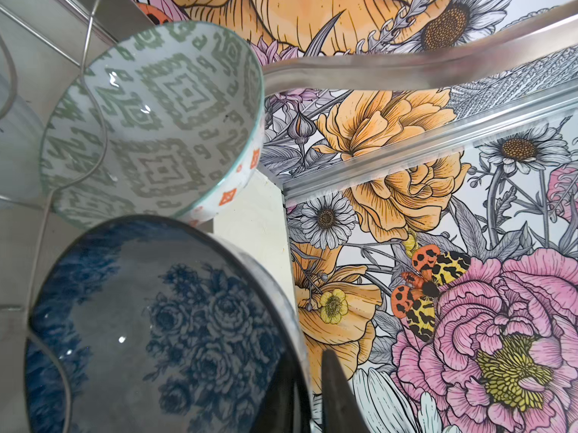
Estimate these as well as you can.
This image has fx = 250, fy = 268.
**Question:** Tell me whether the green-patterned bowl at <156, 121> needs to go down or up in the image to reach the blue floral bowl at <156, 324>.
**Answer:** down

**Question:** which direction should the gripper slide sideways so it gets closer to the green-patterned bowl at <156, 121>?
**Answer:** left

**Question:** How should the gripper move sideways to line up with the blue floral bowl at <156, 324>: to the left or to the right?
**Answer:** left

